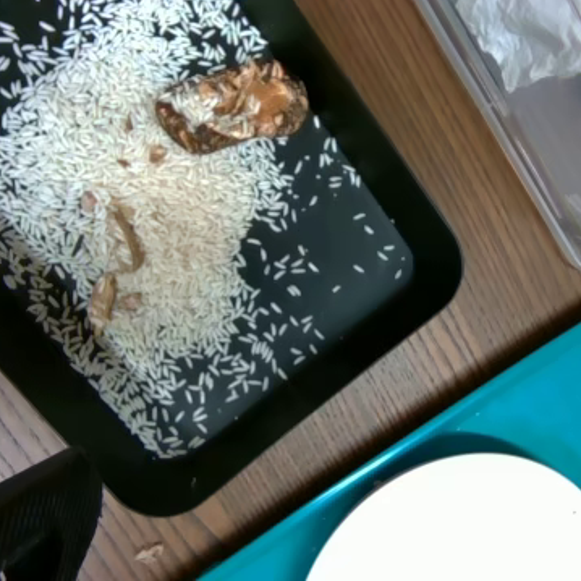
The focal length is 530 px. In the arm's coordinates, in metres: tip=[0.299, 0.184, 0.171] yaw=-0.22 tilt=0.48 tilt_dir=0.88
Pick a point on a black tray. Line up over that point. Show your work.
Black tray: at (162, 486)
Going straight down, the gripper lands at: (272, 347)
Gap right in the image ~ -0.051 m
Gap up in the image ~ -0.062 m
Image right, in the arm's axes = (cos(yaw), sin(yaw)) = (cos(-0.22), sin(-0.22)) = (0.976, -0.218)
Image up, in the arm's axes = (-sin(yaw), cos(yaw)) = (0.218, 0.976)
Move = gap right * image right + gap up * image up = -0.051 * (0.976, -0.218) + (-0.062) * (0.218, 0.976) = (-0.063, -0.049) m
Target = tip + move = (0.299, 0.184) + (-0.063, -0.049) = (0.236, 0.135) m
Length of the move = sqrt((-0.063)**2 + (-0.049)**2) = 0.080 m
Lined up before moving (within 0.02 m)? 0.080 >= 0.02, so no
